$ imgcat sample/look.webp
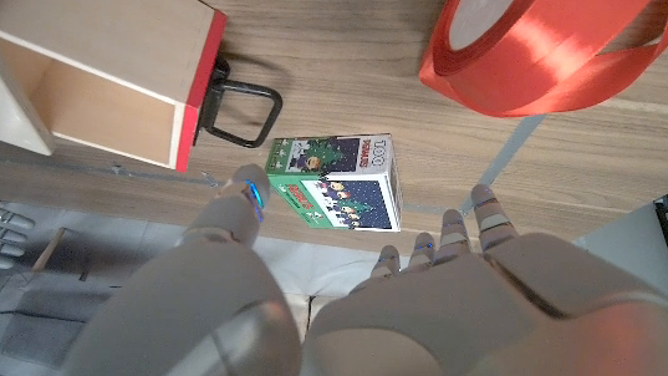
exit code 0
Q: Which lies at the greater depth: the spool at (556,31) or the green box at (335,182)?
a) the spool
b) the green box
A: b
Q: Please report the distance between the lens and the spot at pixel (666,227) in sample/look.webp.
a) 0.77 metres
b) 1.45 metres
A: b
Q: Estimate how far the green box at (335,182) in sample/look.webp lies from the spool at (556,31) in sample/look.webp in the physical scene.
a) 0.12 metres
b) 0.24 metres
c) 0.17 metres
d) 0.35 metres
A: b
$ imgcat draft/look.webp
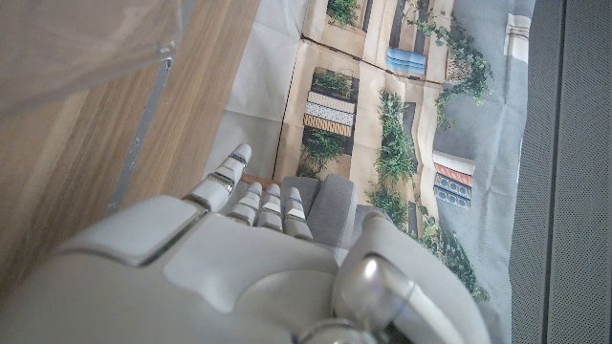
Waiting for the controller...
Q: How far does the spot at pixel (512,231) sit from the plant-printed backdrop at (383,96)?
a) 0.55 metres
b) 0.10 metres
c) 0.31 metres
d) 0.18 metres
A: a
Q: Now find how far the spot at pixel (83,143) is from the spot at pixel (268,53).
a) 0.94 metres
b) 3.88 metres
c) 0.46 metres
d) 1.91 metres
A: c
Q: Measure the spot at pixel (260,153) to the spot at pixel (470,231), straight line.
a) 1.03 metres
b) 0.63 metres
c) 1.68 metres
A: b
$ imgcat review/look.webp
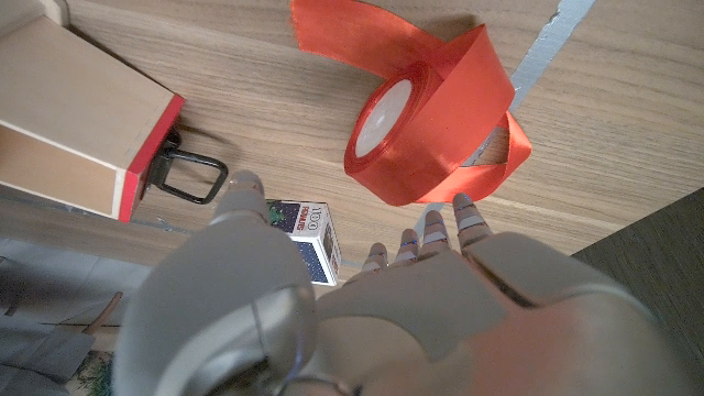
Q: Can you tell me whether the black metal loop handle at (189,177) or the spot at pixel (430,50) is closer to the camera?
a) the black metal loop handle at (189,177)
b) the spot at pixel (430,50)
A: b
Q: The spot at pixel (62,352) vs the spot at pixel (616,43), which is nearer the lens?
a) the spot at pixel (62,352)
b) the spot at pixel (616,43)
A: b
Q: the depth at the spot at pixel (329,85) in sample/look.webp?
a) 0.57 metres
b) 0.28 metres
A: b
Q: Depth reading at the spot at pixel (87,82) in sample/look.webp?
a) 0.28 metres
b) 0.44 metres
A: a
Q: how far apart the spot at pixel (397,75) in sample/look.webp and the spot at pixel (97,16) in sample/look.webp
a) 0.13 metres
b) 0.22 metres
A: b
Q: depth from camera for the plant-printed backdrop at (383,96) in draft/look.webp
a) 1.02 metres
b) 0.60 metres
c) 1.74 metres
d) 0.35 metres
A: b
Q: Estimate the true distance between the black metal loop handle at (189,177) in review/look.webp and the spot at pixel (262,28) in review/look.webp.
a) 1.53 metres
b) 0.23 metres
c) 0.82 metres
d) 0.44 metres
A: b
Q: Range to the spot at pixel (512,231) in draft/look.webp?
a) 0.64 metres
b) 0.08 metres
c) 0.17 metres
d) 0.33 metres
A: a
